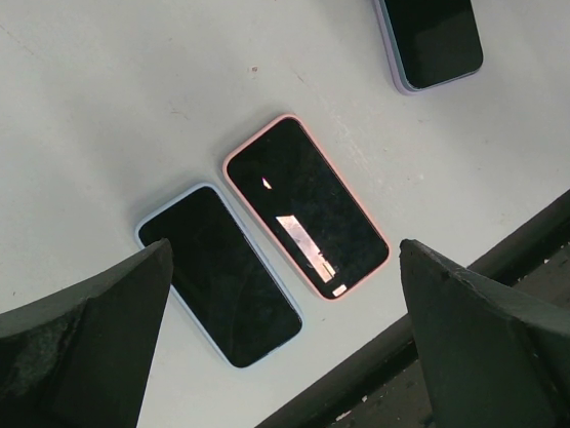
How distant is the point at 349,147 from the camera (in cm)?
33.1

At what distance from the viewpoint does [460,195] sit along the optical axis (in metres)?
0.350

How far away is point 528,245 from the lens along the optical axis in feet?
1.217

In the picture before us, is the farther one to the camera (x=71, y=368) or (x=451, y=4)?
(x=451, y=4)

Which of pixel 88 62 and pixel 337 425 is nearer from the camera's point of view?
pixel 88 62

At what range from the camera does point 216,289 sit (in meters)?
0.324

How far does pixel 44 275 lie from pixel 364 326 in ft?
0.878

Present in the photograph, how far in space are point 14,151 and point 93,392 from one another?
0.274 m

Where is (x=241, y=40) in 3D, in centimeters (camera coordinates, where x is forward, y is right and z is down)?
(30.8, -3.4, -13.5)

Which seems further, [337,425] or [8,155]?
[337,425]

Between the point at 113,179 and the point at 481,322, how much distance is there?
28.9cm

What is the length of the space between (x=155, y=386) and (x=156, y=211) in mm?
149

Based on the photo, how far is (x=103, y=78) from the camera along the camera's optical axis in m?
0.299

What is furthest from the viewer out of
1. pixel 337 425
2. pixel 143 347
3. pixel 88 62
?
pixel 337 425

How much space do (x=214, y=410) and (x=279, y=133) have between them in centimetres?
24.2

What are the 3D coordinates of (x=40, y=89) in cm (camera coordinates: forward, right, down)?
(29.4, -18.1, -9.2)

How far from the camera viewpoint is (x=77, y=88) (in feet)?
0.976

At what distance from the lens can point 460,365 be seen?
3.87 inches

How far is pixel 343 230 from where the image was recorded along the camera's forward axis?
0.329 metres

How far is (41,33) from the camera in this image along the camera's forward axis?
289 millimetres

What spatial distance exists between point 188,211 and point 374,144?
0.162 metres

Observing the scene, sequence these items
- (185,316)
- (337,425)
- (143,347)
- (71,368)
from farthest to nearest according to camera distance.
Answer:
(337,425), (185,316), (143,347), (71,368)

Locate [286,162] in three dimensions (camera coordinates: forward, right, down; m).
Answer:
(0.315, 0.001, -0.040)
